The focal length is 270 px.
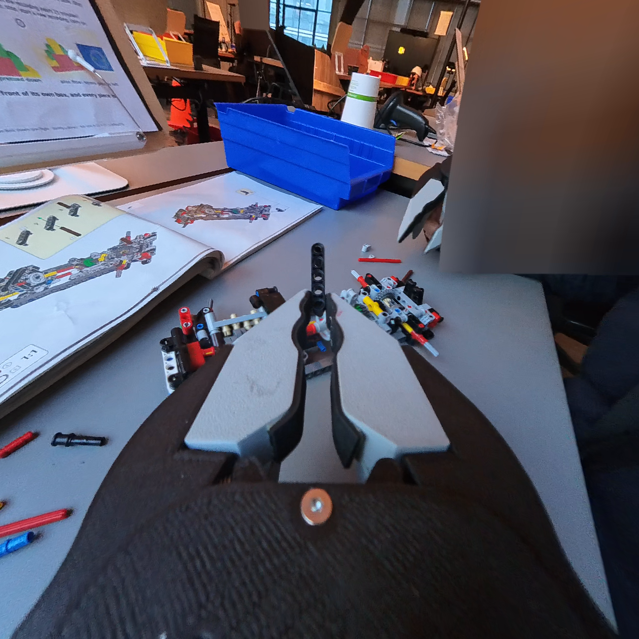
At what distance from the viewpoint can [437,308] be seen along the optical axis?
12.41 inches

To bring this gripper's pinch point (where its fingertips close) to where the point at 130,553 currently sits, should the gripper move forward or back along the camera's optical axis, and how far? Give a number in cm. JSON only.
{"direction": "back", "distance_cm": 10.8}

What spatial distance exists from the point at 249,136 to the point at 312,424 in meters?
0.510

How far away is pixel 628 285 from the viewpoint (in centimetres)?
35.5

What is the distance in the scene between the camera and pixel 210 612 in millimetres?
39

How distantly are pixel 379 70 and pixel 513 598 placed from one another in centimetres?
609.3

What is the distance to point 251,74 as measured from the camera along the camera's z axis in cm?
380.6

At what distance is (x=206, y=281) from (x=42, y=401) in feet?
0.509

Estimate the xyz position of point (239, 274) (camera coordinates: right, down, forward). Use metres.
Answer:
(-0.089, -0.050, 0.299)

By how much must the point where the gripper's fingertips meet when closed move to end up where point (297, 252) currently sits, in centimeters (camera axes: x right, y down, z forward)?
(-2.9, -7.3, 20.0)

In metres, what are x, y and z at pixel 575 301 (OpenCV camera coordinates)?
(0.408, -0.029, 0.428)

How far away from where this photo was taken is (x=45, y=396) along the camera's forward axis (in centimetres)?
17.2

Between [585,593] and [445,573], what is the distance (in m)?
0.023

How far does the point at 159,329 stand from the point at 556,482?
32.1 centimetres

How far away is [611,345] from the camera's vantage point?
0.238 m

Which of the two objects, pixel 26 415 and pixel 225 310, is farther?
pixel 225 310

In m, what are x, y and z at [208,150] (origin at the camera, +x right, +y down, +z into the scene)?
(-0.253, -0.386, 0.613)

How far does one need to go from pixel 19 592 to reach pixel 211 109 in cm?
536.9

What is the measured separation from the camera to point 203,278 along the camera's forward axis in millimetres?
284

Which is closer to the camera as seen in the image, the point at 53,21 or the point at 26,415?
the point at 26,415

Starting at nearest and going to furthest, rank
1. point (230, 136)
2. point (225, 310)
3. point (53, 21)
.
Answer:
point (225, 310)
point (53, 21)
point (230, 136)

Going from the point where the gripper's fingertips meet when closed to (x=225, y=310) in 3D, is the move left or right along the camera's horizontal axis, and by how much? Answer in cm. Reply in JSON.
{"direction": "left", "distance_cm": 8.9}

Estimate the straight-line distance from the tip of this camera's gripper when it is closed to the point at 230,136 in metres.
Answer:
0.507

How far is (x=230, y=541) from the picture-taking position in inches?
1.79

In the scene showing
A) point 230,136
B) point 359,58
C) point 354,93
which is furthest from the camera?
point 359,58

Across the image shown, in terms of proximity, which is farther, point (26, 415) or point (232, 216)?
point (232, 216)

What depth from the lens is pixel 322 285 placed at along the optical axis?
14.3 cm
